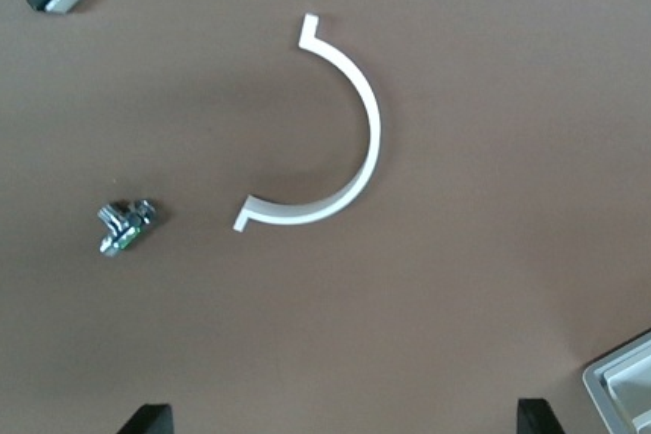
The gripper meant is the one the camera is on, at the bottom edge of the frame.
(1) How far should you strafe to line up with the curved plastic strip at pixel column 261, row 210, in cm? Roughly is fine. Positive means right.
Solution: -10
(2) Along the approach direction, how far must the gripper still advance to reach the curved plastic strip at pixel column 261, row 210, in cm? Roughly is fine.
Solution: 35
